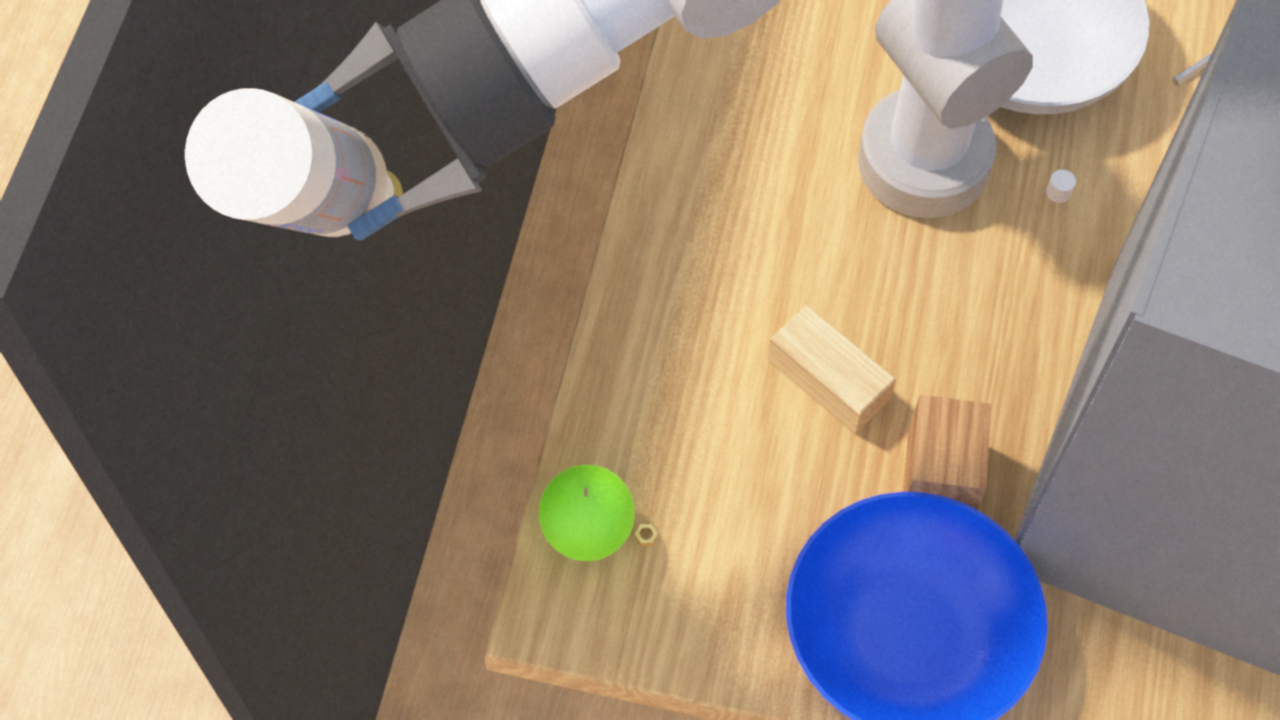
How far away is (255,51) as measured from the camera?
1.13 m

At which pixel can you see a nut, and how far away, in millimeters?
(648, 529), 1237 millimeters

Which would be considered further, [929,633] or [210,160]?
[929,633]

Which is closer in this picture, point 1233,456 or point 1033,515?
point 1233,456

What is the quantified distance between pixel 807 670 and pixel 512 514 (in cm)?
89.4

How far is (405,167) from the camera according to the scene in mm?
1563

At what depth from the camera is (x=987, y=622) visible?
1205mm

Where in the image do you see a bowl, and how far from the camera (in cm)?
(916, 611), 121.3 cm

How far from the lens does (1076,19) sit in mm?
1424

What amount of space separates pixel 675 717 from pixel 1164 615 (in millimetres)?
806

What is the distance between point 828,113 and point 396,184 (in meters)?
0.42

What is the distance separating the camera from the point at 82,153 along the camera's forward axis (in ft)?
2.98

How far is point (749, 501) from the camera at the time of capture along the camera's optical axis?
1.25 meters

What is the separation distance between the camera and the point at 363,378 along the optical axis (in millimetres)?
1567

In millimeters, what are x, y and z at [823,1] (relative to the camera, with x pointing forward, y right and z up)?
(1439, 139, 272)

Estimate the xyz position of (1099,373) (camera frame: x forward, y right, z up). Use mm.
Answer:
(994, 241, -7)

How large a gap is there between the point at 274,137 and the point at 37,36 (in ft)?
5.11

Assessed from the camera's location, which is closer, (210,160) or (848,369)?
(210,160)

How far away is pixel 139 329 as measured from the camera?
1033 mm
